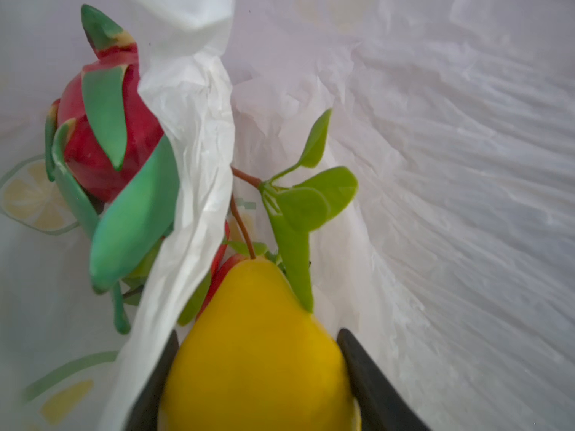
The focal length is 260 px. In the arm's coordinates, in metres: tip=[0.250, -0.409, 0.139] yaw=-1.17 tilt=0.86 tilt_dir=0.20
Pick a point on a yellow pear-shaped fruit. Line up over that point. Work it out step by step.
Yellow pear-shaped fruit: at (291, 390)
Spot straight below the gripper: (256, 347)
Error right in the image ≈ 0.002 m
Error up in the image ≈ -0.005 m
Image right, in the arm's axes = (cos(yaw), sin(yaw)) = (cos(-1.17), sin(-1.17)) = (0.390, -0.921)
Image up, in the arm's axes = (-sin(yaw), cos(yaw)) = (0.921, 0.390)
Move = error right * image right + error up * image up = 0.002 * (0.390, -0.921) + (-0.005) * (0.921, 0.390) = (-0.004, -0.004) m
New position = tip + move = (0.250, -0.409) + (-0.004, -0.004) = (0.246, -0.413) m
Length of the move = sqrt((-0.004)^2 + (-0.004)^2) = 0.006 m
Lined up before the move (within 0.02 m)? 0.006 < 0.02, so yes
